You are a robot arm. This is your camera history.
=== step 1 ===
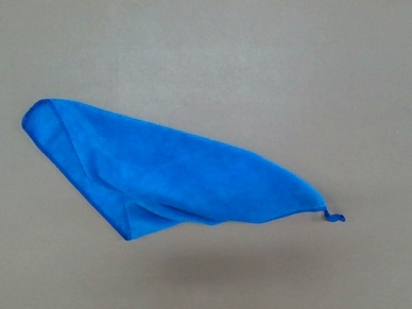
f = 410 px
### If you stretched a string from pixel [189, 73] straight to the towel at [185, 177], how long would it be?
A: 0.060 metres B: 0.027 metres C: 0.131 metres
C: 0.131 metres

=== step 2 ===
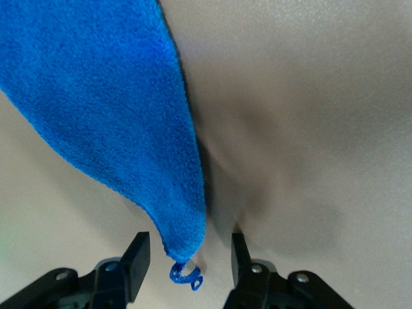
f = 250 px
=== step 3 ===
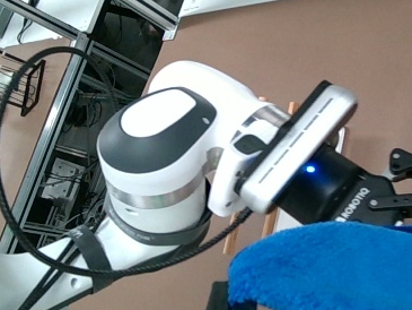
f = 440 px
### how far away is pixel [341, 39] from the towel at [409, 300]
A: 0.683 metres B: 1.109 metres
A: 0.683 metres

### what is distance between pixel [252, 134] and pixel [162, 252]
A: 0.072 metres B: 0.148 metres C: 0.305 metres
B: 0.148 metres

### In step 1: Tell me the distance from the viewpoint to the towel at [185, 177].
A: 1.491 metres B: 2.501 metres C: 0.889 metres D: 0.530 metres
D: 0.530 metres

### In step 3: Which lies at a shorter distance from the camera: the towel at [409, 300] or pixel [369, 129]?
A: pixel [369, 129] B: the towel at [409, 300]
B: the towel at [409, 300]

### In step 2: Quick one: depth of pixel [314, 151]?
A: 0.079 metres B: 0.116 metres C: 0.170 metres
B: 0.116 metres

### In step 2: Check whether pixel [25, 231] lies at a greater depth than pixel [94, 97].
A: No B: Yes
B: Yes

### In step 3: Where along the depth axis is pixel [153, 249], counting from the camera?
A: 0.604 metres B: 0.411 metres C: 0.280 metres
B: 0.411 metres

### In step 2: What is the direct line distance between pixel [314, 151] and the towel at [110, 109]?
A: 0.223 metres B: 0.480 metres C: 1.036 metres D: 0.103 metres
D: 0.103 metres

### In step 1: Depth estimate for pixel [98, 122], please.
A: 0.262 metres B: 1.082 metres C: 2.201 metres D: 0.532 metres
D: 0.532 metres

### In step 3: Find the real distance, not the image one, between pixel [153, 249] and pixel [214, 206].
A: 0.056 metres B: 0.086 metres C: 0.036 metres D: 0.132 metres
B: 0.086 metres

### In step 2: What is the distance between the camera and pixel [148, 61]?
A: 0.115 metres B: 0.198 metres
A: 0.115 metres

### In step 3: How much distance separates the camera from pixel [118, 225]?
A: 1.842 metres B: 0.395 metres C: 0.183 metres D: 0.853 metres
B: 0.395 metres

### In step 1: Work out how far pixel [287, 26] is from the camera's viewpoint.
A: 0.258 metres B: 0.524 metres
B: 0.524 metres

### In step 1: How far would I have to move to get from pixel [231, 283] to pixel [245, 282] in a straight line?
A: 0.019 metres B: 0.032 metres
A: 0.019 metres

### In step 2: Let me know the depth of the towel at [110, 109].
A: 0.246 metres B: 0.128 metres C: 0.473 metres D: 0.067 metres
B: 0.128 metres

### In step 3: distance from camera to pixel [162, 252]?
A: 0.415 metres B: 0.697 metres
A: 0.415 metres

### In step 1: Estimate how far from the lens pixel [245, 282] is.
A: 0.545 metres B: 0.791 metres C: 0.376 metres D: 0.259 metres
A: 0.545 metres

